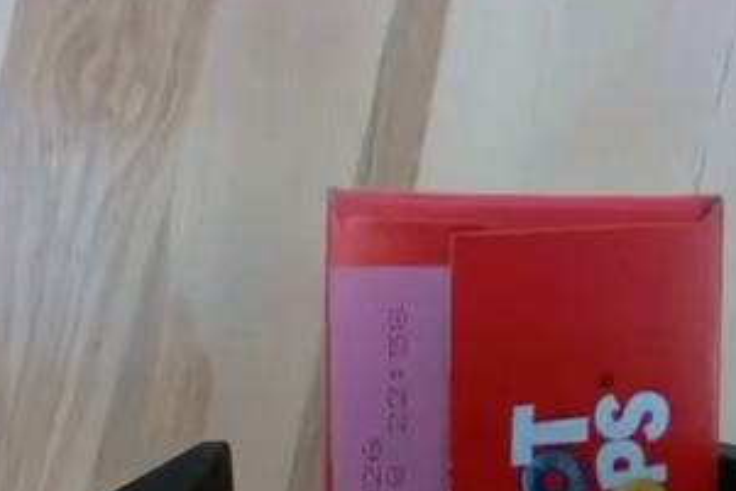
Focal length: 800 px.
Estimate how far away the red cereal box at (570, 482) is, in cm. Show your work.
True size: about 4.2 cm
Endpoints: (328, 482), (715, 482)
Apparent size = 715 - 328 = 387 px
Distance from the camera = focal length * true size / apparent size = 800 * 4.2 / 387 = 8.7 cm
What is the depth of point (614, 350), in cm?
8.2
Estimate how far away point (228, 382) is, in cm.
20.3
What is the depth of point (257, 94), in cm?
20.1
